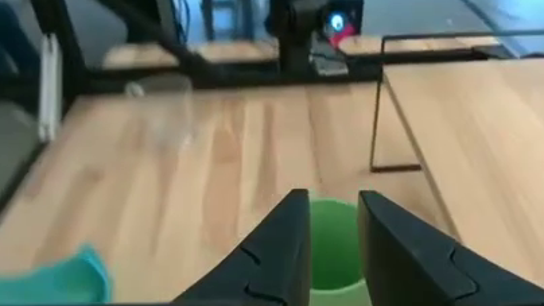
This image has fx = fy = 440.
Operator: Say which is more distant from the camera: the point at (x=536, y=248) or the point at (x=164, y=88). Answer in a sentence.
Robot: In terms of distance to the camera, between the point at (x=536, y=248) and the point at (x=164, y=88) the larger belongs to the point at (x=164, y=88).
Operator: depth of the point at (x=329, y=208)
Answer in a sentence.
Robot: The point at (x=329, y=208) appears at a camera distance of 36.0 centimetres.
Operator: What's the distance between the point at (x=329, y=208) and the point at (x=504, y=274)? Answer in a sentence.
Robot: Taking depth into account, the point at (x=329, y=208) and the point at (x=504, y=274) are 29.6 centimetres apart.
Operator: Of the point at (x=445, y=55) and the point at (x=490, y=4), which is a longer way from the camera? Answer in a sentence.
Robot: Looking at the point at (x=445, y=55) and the point at (x=490, y=4), the one further back is the point at (x=490, y=4).
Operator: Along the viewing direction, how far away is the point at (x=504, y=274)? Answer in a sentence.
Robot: Looking through the camera, the point at (x=504, y=274) is about 6.6 centimetres away.
